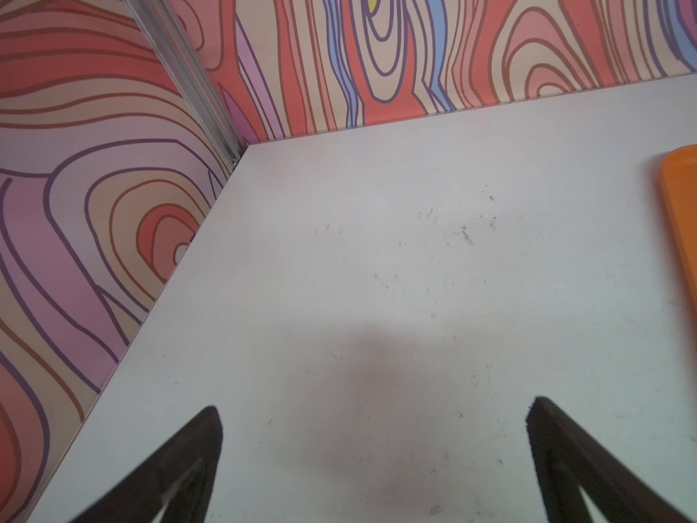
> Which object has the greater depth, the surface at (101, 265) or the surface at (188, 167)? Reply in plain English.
Of the two, the surface at (101, 265) and the surface at (188, 167), the farther is the surface at (188, 167).
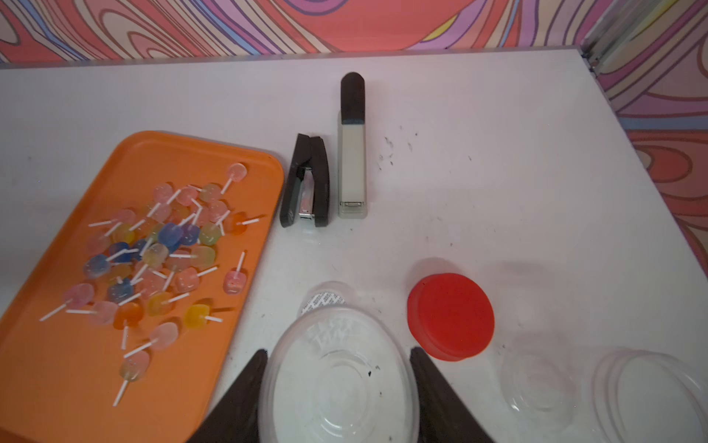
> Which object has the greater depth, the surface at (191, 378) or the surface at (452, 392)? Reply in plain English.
Of the two, the surface at (191, 378) and the surface at (452, 392), the farther is the surface at (191, 378).
